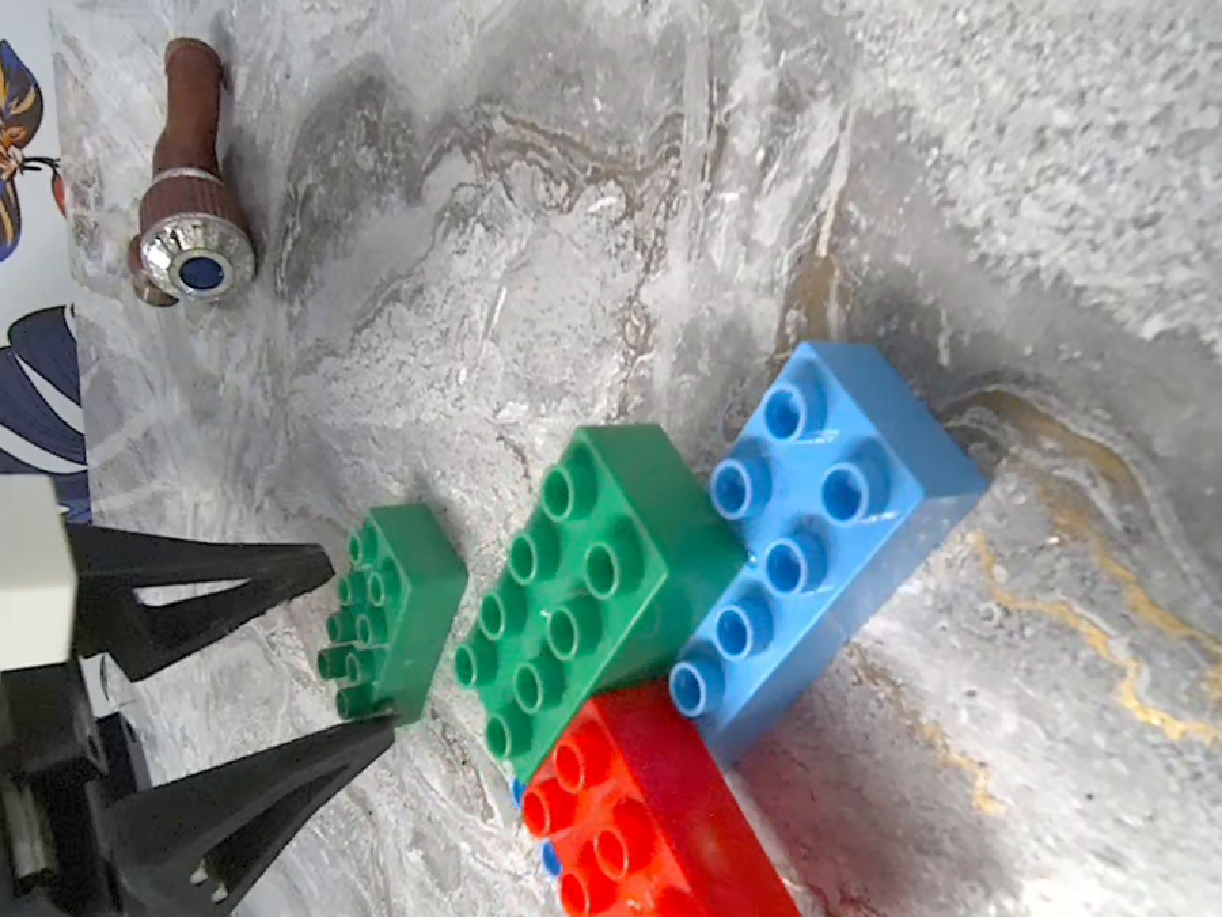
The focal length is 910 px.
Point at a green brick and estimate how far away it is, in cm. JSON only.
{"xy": [591, 601], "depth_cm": 15.8}
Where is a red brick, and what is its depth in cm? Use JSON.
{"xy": [682, 898], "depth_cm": 14.7}
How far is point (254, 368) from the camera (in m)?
0.363
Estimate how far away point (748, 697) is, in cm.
15.5
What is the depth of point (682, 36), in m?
0.180
